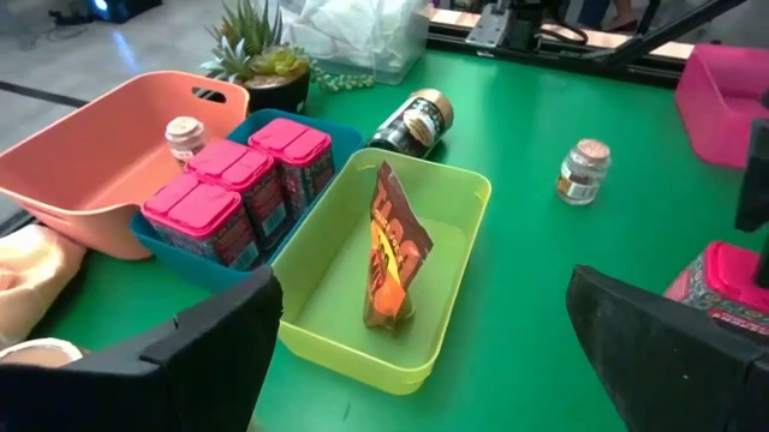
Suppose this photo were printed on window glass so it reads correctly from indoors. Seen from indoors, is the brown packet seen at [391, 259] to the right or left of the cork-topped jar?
Left

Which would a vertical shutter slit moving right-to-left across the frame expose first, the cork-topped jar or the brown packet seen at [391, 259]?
The cork-topped jar

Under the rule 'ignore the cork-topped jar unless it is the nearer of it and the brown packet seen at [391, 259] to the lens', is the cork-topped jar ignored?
Yes

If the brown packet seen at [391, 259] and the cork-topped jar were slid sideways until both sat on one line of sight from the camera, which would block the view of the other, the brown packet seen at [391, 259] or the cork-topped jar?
The brown packet

